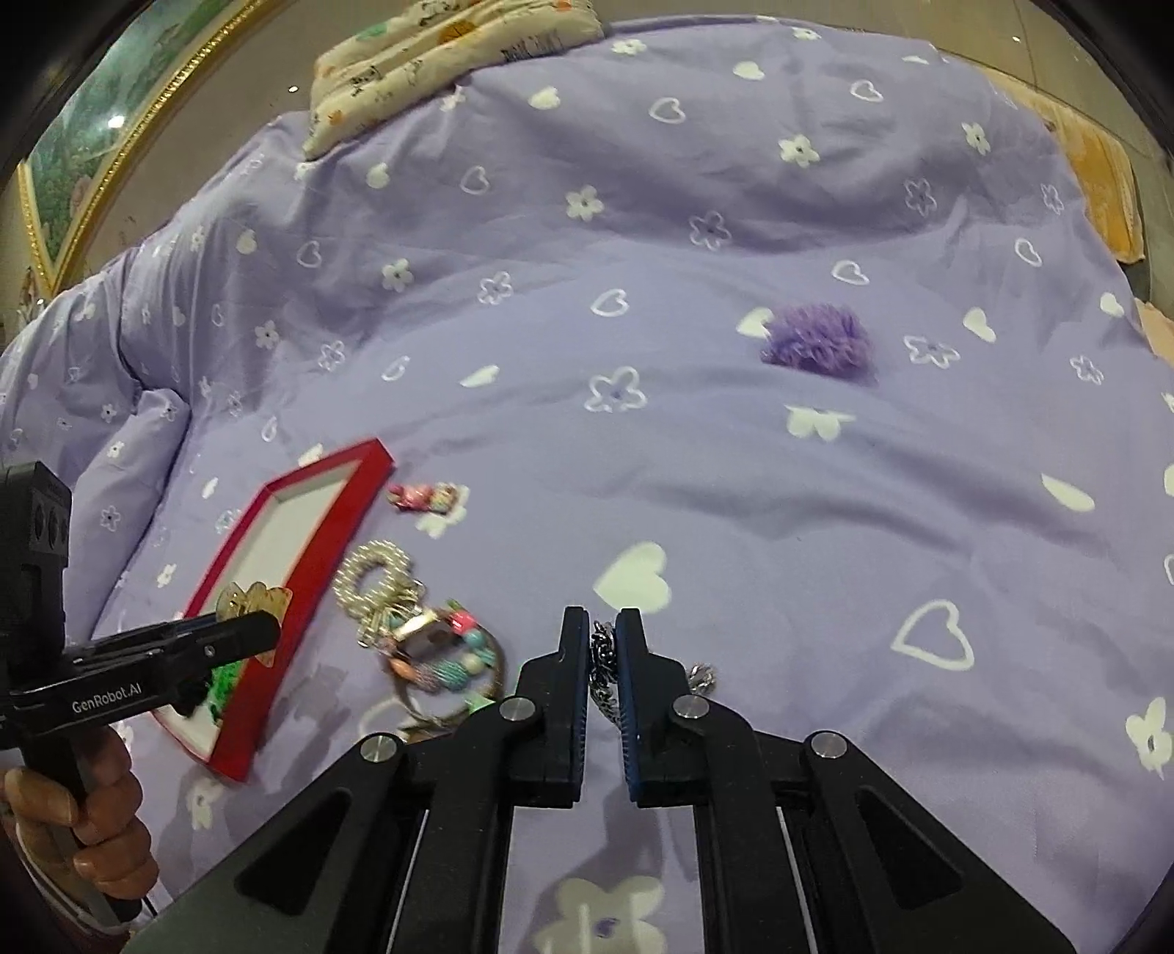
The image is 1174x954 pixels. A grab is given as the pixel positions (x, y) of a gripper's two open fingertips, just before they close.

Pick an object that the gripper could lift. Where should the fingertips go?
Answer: [[387, 700], [481, 599]]

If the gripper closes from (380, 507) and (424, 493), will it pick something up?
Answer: No

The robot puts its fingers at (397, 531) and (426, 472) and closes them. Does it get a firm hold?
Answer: Yes

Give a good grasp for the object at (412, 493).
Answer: [[406, 527], [426, 473]]

